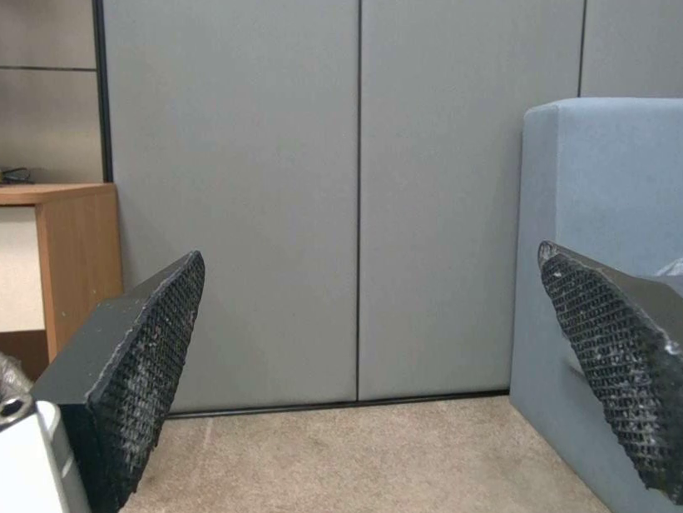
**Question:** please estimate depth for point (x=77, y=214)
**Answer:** 0.691 m

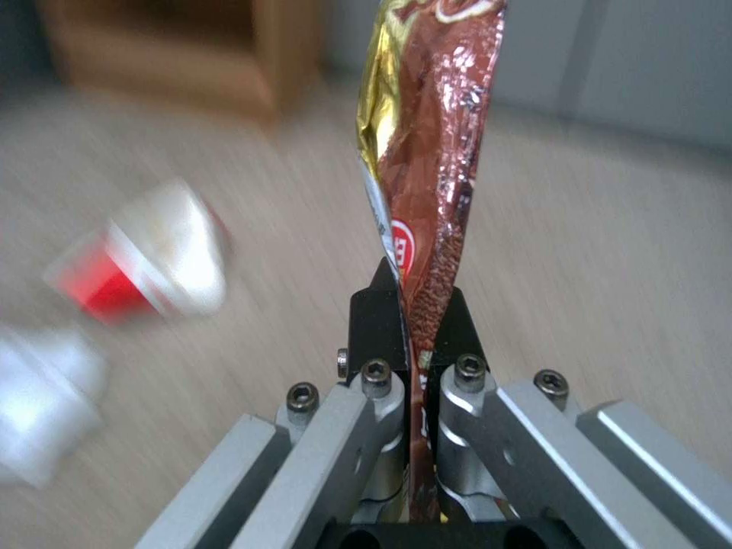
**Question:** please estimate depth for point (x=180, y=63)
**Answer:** 0.596 m

